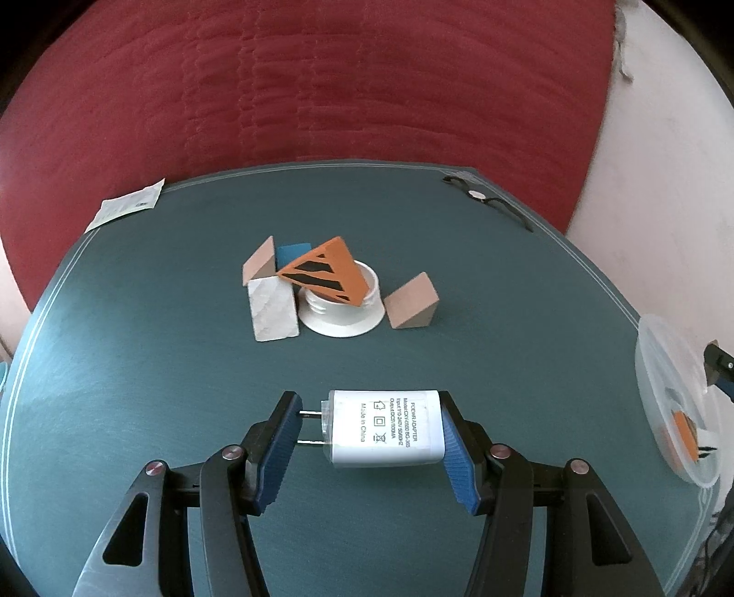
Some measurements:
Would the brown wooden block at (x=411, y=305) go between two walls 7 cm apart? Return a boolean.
True
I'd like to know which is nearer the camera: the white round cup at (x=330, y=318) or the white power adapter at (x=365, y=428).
The white power adapter
